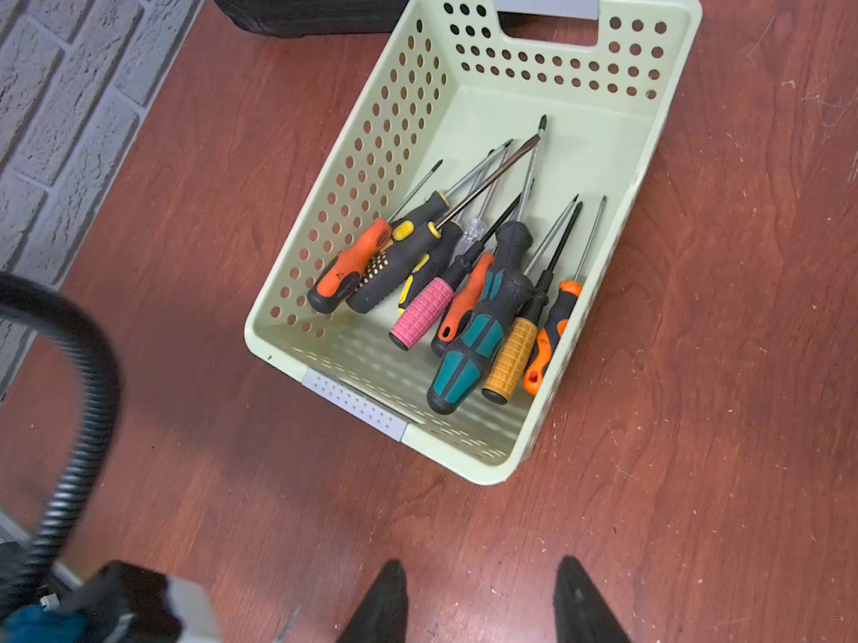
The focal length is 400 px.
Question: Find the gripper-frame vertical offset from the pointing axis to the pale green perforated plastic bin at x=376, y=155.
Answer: Up: 7.7 centimeters.

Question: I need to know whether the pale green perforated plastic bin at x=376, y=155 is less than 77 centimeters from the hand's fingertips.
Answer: Yes.

